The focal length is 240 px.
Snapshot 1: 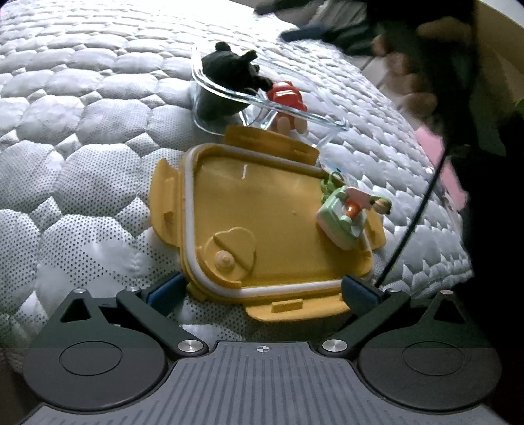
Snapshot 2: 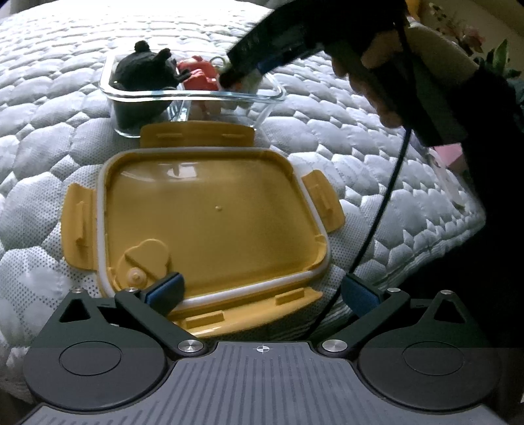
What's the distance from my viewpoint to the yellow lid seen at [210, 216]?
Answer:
The yellow lid seen at [210, 216] sits about 18.2 centimetres away.
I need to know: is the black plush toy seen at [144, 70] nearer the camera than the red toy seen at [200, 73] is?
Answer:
yep
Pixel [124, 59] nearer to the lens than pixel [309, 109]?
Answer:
yep
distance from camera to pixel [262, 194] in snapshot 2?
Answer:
Maybe 21.3 centimetres.
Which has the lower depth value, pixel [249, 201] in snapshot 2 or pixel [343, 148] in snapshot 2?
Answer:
Closer: pixel [249, 201] in snapshot 2
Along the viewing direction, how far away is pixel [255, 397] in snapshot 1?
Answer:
The camera is 4.2 centimetres from pixel [255, 397] in snapshot 1.
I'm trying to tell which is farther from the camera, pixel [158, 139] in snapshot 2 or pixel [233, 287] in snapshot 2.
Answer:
I'd go with pixel [158, 139] in snapshot 2.
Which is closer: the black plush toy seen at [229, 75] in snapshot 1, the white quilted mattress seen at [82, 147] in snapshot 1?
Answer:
The white quilted mattress is closer.
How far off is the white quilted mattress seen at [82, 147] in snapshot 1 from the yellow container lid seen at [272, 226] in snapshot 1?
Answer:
roughly 17.0 centimetres
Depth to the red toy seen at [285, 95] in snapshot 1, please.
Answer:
It's about 24.8 centimetres away.
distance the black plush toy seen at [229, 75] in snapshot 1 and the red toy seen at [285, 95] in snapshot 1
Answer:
About 7.2 centimetres, straight-line.
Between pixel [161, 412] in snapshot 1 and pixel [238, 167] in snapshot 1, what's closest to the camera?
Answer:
Pixel [161, 412] in snapshot 1 is nearer.
